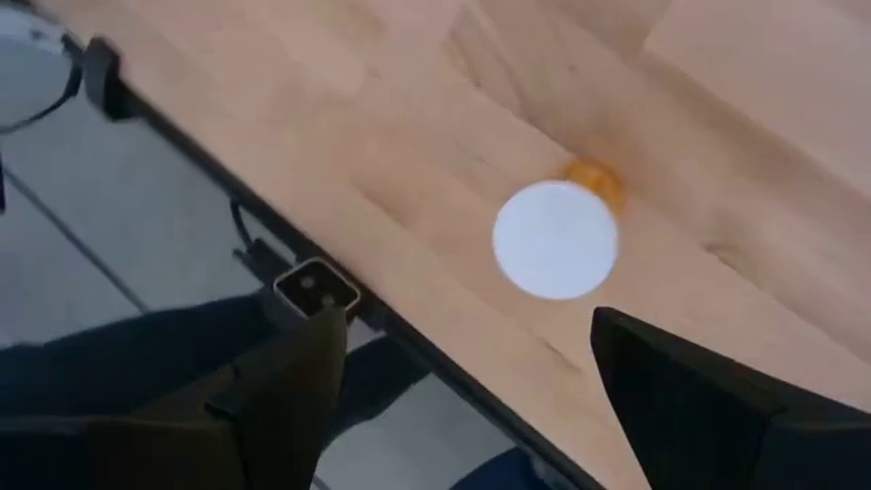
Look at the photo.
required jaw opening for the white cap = 0.043 metres
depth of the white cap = 0.156 metres
